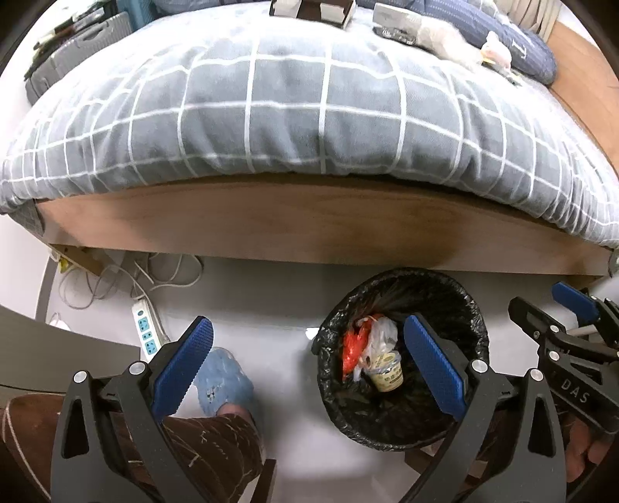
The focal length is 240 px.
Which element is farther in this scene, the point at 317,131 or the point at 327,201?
the point at 327,201

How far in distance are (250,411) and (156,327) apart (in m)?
0.320

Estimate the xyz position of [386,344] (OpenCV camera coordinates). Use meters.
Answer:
(0.175, 0.200, 0.481)

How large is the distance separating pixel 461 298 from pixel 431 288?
0.186 feet

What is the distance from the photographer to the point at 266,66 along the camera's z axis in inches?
4.53

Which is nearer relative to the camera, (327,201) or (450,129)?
(450,129)

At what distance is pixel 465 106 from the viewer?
0.119 metres

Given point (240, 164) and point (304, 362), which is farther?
point (304, 362)

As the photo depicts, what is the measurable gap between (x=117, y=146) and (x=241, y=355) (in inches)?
20.02

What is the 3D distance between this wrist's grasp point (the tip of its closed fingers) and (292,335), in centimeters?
44.2

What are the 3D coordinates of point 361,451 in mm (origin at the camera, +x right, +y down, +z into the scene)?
(135, 489, 428)

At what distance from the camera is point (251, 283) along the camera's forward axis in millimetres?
591

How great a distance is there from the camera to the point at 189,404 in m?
0.447

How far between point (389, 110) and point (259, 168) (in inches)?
3.74

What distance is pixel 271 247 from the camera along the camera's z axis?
0.304 meters

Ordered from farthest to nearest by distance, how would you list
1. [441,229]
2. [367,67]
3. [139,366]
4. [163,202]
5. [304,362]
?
1. [304,362]
2. [441,229]
3. [163,202]
4. [367,67]
5. [139,366]

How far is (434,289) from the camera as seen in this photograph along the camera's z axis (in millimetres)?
355

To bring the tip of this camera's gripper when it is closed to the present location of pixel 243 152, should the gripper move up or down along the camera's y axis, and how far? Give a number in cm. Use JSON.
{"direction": "up", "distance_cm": 10.1}

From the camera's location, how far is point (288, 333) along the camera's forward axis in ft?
1.783

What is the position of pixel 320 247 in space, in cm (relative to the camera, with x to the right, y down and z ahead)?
(1.6, -0.9, 29.6)

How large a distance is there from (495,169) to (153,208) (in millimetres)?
335

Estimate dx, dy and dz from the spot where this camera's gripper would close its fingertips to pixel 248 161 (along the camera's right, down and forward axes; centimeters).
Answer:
(-3.9, -9.6, 1.7)

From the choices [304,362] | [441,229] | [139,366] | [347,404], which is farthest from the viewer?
[304,362]

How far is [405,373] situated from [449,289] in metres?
0.243

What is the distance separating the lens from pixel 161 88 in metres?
0.115

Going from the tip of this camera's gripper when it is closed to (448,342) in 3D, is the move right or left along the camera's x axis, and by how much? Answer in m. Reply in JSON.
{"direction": "right", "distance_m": 0.058}

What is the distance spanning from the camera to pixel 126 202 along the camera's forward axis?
212 mm
